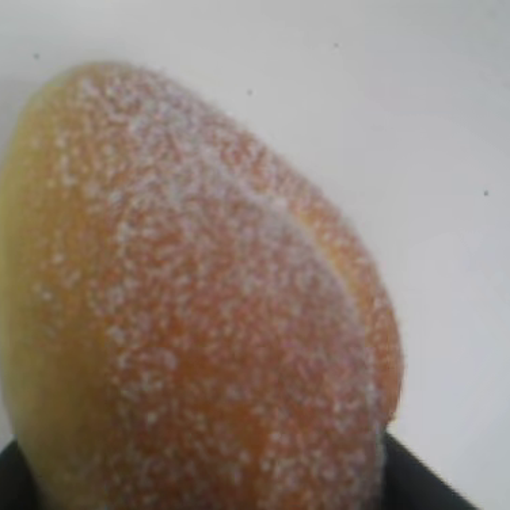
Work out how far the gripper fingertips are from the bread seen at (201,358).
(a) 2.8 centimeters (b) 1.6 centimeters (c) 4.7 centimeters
(c)

